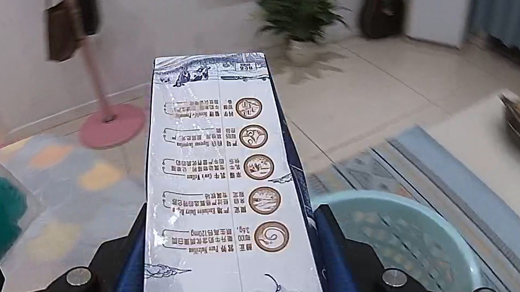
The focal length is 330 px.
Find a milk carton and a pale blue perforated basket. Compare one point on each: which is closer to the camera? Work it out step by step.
Milk carton: pixel (226, 208), depth ≈ 10.5 cm
Pale blue perforated basket: pixel (419, 230), depth ≈ 36.4 cm
Compare the depths: 10.5 < 36.4
Answer: milk carton
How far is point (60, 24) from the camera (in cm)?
119.0
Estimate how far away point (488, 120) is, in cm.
84.3
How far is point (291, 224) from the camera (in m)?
0.10
